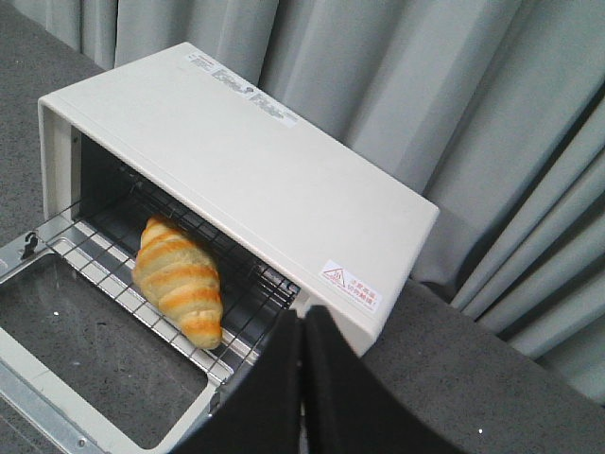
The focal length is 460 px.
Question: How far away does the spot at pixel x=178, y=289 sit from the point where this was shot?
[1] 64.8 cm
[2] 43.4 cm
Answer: 2

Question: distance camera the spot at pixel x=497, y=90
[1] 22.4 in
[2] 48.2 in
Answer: 1

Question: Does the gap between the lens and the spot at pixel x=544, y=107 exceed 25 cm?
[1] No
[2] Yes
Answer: 2

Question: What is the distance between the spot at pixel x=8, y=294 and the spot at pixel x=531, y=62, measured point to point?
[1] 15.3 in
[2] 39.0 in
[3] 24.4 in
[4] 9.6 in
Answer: 3

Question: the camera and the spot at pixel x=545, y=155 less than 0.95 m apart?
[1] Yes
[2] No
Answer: 1

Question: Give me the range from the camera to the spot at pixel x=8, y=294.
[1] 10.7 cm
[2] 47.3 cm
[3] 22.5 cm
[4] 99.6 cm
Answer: 2

